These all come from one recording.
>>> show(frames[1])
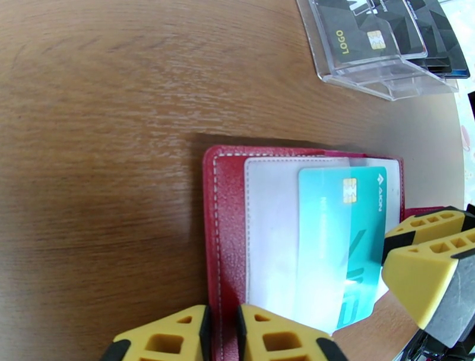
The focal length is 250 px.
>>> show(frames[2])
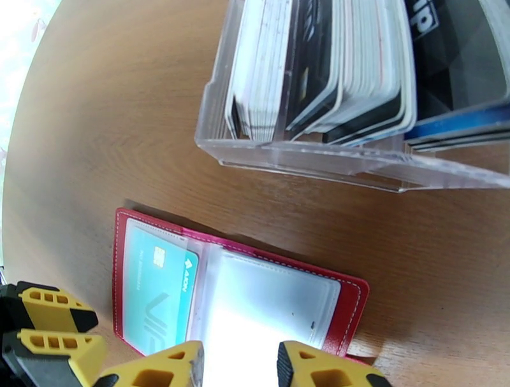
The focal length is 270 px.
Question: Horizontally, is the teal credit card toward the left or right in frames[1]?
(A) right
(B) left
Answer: A

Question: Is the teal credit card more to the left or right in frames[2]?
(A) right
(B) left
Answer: B

